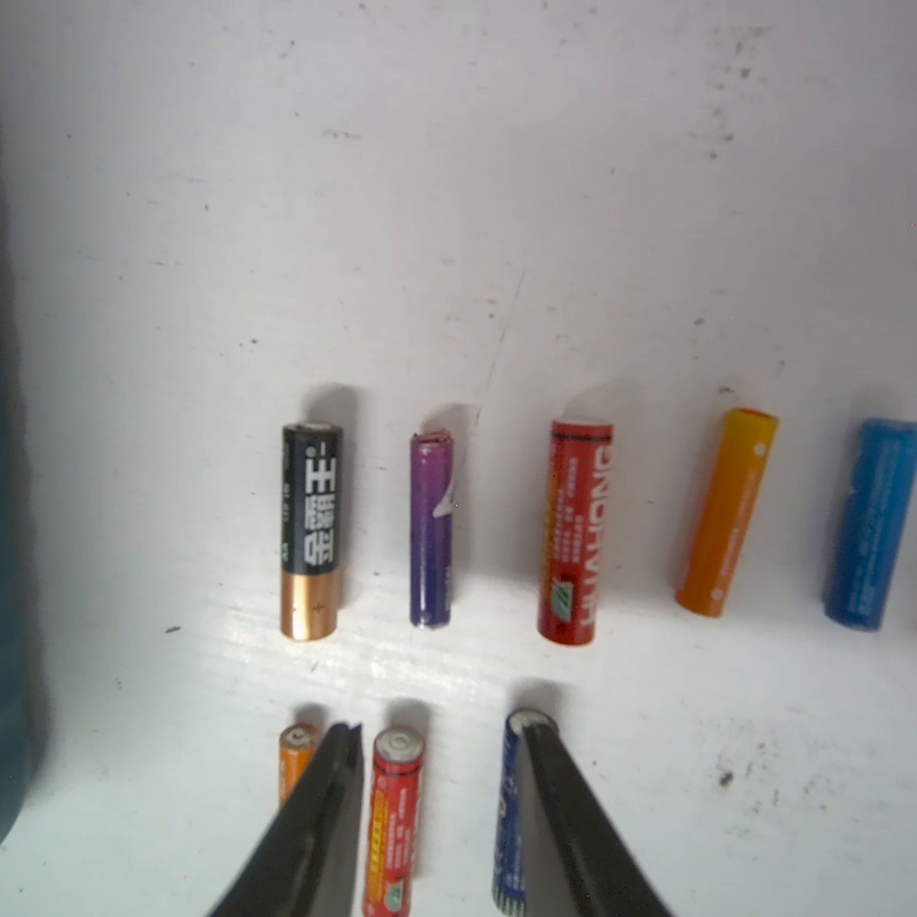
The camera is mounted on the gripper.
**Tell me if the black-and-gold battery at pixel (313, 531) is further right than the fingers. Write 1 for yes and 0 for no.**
0

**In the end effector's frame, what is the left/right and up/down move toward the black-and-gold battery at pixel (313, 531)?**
left by 2.6 cm / up by 2.2 cm

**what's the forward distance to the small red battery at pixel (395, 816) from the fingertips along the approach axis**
~1.5 cm

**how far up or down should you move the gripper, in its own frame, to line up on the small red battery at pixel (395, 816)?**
down by 4.3 cm

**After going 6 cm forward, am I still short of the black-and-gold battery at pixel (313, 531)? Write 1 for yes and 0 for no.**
0

